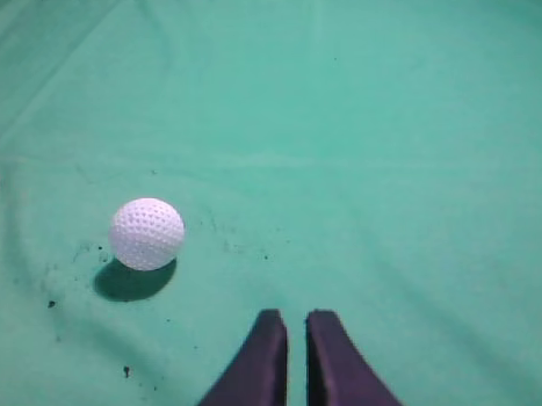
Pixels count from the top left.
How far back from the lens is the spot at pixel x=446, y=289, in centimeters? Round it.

29 cm

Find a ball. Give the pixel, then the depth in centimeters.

x=146, y=234, 30 cm

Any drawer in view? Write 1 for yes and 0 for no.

0

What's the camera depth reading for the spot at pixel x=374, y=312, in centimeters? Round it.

28 cm

